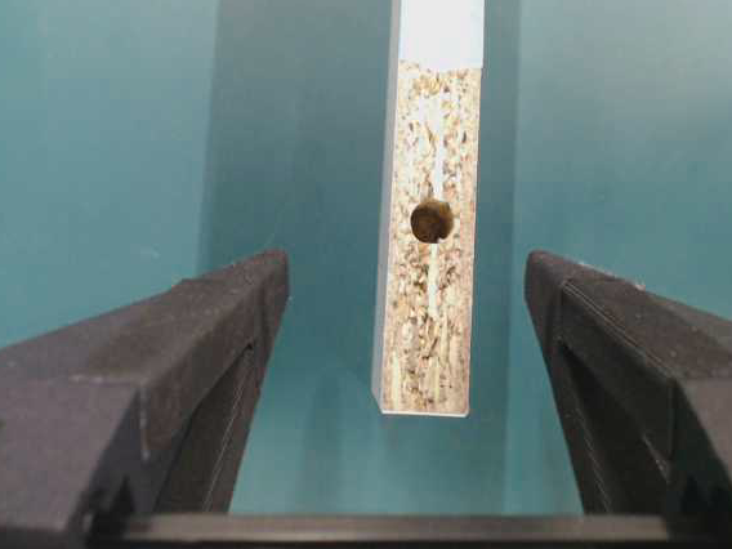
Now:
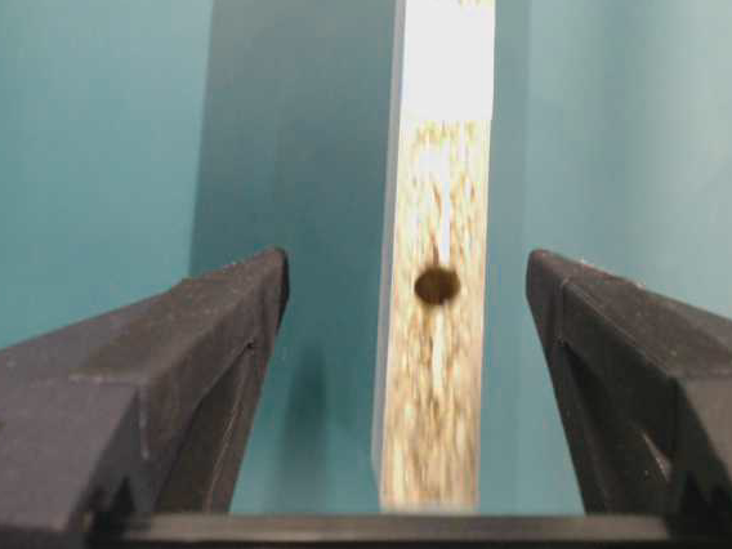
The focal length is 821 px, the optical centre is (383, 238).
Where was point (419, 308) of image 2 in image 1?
[415, 239]
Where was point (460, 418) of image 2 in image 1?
[452, 333]
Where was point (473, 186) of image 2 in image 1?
[465, 128]
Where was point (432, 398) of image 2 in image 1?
[427, 317]
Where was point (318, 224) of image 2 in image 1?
[325, 178]
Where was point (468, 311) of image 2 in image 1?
[460, 240]
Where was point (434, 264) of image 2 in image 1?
[429, 197]
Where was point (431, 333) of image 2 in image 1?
[426, 260]
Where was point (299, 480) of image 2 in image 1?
[308, 411]
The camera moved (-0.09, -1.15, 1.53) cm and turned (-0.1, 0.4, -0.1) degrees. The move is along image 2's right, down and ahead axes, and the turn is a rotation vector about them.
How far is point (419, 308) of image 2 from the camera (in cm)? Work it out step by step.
In image 1: (415, 239)
Lens distortion: small
With the camera's turn undone = (415, 239) rotated by (0.1, -0.4, 0.1) degrees = (409, 238)
Disparity in y = 238 - 308 = -70 px
Pixels from centre = 238 - 238 = 0 px
Depth = (focal length * move down - pixels from centre * move ahead) / disparity = (821 * (-1.15) - 0 * 1.53) / (-70) = (-944.15 - 0) / (-70) = -944.15 / (-70) = 13.5 cm
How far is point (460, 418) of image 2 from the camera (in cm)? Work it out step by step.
In image 1: (452, 333)
Lens distortion: small
With the camera's turn undone = (452, 333) rotated by (0.1, -0.4, 0.1) degrees = (446, 332)
Disparity in y = 332 - 418 = -86 px
Pixels from centre = 332 - 238 = 94 px
Depth = (focal length * move down - pixels from centre * move ahead) / disparity = (821 * (-1.15) - 94 * 1.53) / (-86) = (-944.15 - 143.82) / (-86) = -1087.97 / (-86) = 12.7 cm
